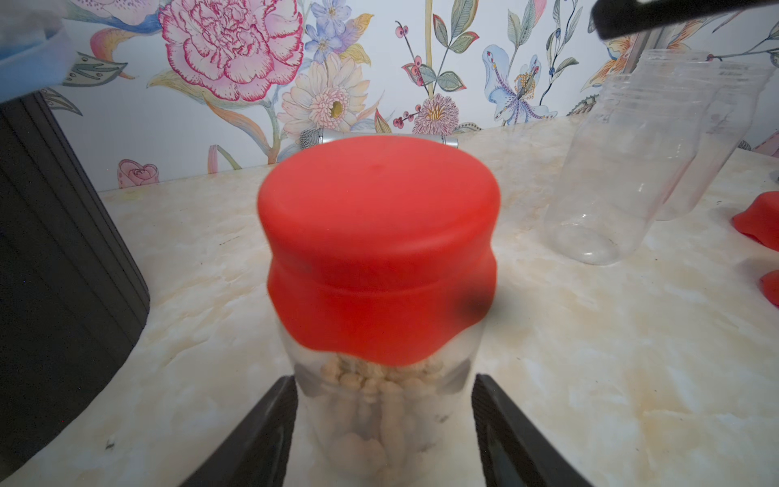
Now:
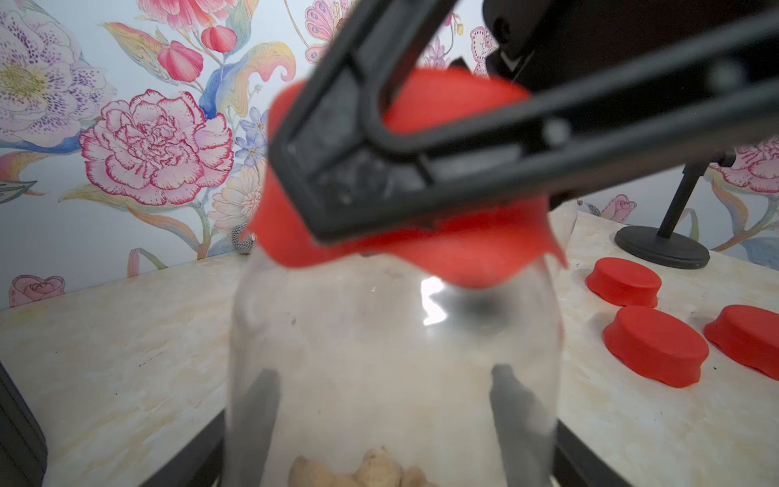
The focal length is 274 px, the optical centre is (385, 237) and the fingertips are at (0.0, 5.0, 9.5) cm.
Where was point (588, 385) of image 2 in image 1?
[735, 334]
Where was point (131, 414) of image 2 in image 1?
[214, 281]
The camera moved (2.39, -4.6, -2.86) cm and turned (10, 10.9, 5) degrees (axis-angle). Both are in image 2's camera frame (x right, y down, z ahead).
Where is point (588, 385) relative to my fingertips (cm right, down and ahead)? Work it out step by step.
In image 1: (735, 334)
Lens distortion: small
Without the rotation = (735, 334) rotated by (-10, -10.9, -5) degrees = (646, 341)
Shift in x = 646 - 588 = 58 px
Pixels from centre = 646 - 385 = 261 px
Depth = (focal length * move right - pixels from centre * move ahead) / shift = (274 * 2.39 - 261 * (-2.86)) / 58 = (654.86 - (-746.46)) / 58 = 1401.32 / 58 = 24.2 cm
Right of the camera ≈ 18.0 cm
Down from the camera ≈ 12.4 cm
From the fingertips = (right, down, depth) - fingertips = (18.0, 12.4, 24.2) - (0.0, 5.0, 9.5) = (18.0, 7.4, 14.7) cm
Between the fingers? no
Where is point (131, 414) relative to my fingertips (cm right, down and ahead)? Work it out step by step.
In image 1: (214, 281)
Lens distortion: small, but non-square pixels can throw off triangulation
Estimated depth ≈ 21.4 cm
Right of the camera ≈ -20.0 cm
Down from the camera ≈ 13.1 cm
From the fingertips = (right, down, depth) - fingertips = (-20.0, 13.1, 21.4) - (0.0, 5.0, 9.5) = (-20.0, 8.1, 11.9) cm
Between the fingers? no
